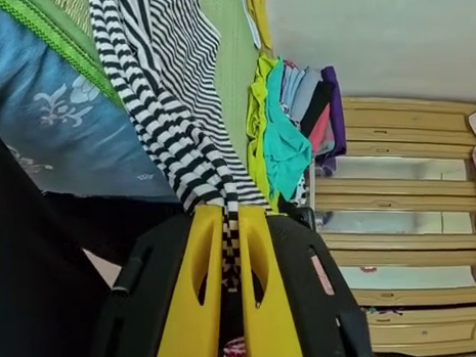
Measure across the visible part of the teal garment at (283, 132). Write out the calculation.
Physical size ≈ 68.3 cm
Opposite edges: (273, 67), (294, 193)
Size in the image = √((294 - 273)² + (193 - 67)²) = 128 px
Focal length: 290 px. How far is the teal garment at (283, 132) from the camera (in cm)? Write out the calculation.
Distance from the camera = focal length · physical size / size in the image = 290 · 68.3 / 128 = 154.7 cm
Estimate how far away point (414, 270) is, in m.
2.09
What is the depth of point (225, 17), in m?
0.79
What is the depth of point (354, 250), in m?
2.29
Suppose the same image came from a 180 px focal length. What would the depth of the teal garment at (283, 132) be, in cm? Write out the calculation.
Distance from the camera = focal length · physical size / size in the image = 180 · 68.3 / 128 = 96.0 cm
